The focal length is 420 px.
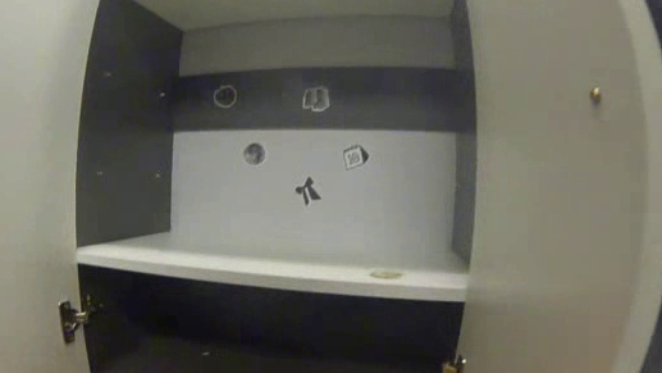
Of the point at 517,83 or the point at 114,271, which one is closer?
the point at 517,83

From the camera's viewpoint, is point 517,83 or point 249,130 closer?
point 517,83

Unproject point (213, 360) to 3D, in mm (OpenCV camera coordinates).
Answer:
(-167, 284, 525)

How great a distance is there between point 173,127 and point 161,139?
0.05m

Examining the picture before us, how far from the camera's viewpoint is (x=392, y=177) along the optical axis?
68.5cm

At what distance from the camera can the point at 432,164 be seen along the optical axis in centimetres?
67.5

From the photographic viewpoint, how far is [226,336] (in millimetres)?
626

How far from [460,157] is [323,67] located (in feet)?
0.96

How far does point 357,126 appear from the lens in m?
0.69

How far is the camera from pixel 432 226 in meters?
0.67

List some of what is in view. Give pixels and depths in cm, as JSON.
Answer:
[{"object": "cabinet", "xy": [282, 274], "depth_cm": 39.5}]

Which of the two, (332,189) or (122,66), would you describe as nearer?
(122,66)

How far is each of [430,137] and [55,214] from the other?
575mm

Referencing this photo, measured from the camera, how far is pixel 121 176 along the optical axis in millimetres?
569

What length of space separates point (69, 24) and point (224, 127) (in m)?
0.36

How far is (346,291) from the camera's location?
387 mm

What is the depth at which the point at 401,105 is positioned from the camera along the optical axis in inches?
26.96

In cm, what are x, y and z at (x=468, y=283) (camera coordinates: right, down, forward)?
(13.6, 10.3, 37.4)
